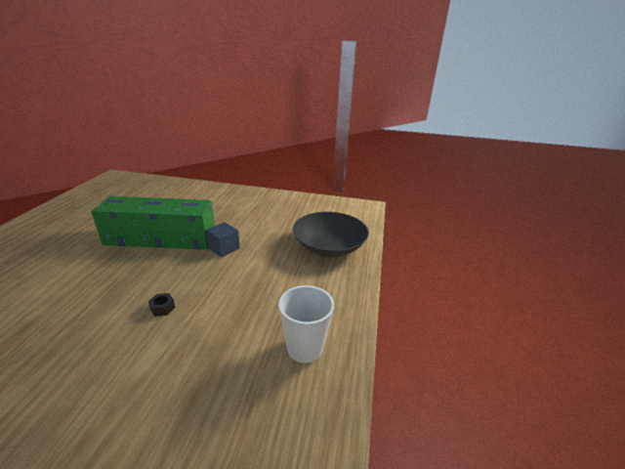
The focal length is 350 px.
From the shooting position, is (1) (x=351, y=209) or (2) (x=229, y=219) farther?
(1) (x=351, y=209)

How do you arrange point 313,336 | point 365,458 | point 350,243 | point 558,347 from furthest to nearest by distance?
point 558,347 > point 350,243 > point 313,336 > point 365,458

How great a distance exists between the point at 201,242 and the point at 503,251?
2.16 meters

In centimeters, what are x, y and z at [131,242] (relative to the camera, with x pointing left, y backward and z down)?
(35.0, -67.9, 1.6)

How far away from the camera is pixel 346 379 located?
1.469 feet

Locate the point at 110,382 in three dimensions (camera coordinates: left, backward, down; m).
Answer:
(0.248, -0.433, 0.182)

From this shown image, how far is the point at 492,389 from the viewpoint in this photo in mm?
1407

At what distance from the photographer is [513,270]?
210.3 cm

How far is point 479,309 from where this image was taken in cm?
180.2

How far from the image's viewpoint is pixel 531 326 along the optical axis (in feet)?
5.61

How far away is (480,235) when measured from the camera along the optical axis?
2.43m

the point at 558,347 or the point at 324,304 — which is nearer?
the point at 324,304

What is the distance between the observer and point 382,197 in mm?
2905

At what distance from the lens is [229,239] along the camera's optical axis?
25.98 inches

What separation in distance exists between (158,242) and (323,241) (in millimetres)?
321

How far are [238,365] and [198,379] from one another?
0.167ft

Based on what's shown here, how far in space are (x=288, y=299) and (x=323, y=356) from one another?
9.3 centimetres
